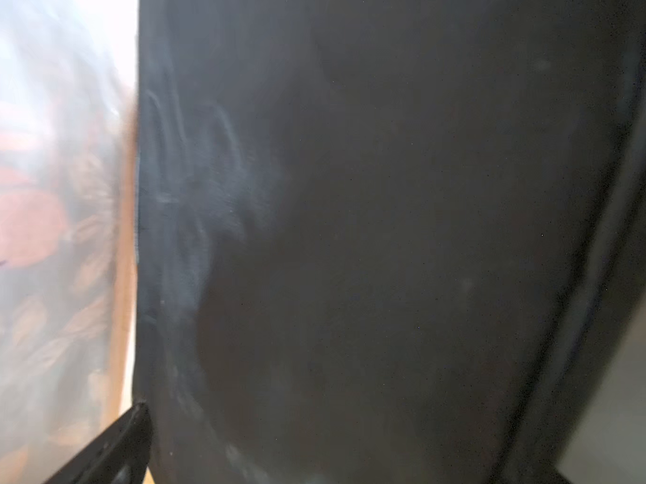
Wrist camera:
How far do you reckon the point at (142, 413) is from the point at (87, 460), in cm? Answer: 2.2 centimeters
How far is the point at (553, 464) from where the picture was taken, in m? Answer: 0.083 meters
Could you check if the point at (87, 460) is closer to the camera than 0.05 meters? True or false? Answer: False
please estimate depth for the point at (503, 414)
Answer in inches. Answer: 3.3 inches
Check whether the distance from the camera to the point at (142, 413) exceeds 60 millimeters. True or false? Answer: True
